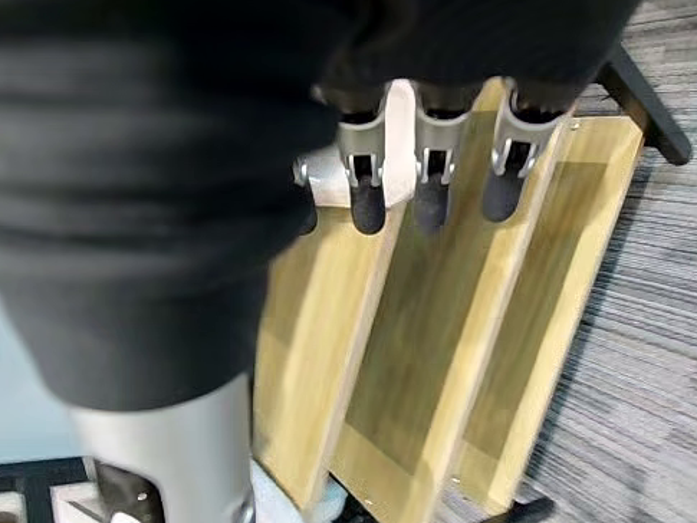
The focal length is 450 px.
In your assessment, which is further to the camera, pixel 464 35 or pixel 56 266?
pixel 464 35

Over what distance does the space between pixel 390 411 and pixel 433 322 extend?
0.400 ft

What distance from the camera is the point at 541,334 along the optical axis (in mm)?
599

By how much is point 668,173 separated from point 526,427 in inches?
15.42

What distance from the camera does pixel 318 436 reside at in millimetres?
364

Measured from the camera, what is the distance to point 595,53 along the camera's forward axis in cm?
7.9

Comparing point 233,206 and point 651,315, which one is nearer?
point 233,206

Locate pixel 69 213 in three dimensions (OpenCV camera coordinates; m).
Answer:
(-0.028, -0.005, 0.047)

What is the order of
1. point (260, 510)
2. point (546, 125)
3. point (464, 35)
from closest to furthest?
point (464, 35) < point (546, 125) < point (260, 510)

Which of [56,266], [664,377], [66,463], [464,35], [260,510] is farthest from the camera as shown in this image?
[664,377]

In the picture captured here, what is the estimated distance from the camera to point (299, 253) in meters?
0.44

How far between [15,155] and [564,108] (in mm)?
102

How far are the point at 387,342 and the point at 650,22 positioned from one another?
1.944ft

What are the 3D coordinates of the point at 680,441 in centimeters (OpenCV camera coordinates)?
(41.7, 22.6, 54.3)

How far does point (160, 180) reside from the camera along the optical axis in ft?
0.15

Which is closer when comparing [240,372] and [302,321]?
[240,372]

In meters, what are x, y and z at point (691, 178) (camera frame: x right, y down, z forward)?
(0.446, -0.106, 0.602)

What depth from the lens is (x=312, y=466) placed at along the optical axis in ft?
1.17

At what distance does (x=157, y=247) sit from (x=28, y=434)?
1.649 ft

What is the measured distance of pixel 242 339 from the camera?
0.06m

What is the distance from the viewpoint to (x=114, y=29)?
4.3 centimetres

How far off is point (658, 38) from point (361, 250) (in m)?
0.60

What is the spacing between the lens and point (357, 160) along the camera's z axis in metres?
0.15
